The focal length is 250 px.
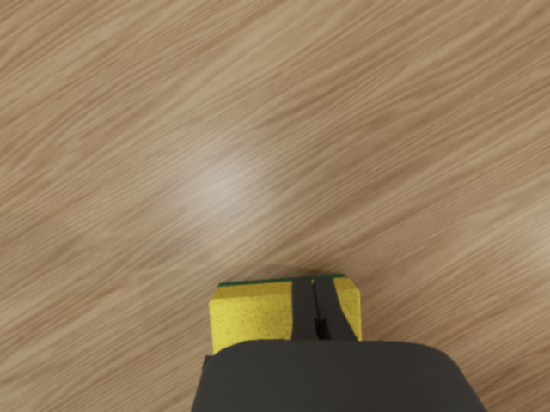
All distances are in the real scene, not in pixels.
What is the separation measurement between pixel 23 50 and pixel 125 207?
0.378ft

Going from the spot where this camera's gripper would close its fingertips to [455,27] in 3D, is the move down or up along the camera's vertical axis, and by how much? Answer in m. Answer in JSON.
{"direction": "up", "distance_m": 0.161}

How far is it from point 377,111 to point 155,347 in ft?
0.732

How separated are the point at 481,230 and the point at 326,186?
114 millimetres

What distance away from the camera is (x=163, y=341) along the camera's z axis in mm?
179

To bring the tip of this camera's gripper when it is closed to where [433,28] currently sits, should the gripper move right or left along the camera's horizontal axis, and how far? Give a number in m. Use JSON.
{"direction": "right", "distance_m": 0.082}

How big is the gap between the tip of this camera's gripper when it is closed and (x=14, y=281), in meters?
0.201

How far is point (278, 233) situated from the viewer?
17.4cm

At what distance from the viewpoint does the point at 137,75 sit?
162mm

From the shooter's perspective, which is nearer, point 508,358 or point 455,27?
point 455,27

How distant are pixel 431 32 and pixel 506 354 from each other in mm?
233

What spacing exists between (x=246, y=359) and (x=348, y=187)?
0.415 ft

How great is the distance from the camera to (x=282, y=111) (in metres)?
0.166

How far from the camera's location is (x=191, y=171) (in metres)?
0.169

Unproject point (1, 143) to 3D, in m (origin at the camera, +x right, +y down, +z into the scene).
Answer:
(-0.177, -0.040, 0.164)

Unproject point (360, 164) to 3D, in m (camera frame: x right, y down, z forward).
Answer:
(0.058, -0.028, 0.171)

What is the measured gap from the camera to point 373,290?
17.9 centimetres

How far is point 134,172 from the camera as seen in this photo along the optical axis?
0.550 feet

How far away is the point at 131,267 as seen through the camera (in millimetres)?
174

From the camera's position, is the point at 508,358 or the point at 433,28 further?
the point at 508,358

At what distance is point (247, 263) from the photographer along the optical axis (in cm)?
17.5

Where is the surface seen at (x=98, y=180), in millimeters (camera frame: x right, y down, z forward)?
(-117, -17, 168)

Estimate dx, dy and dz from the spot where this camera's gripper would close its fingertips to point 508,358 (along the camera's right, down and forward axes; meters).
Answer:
(0.151, 0.066, 0.048)

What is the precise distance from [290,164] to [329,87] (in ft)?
0.184
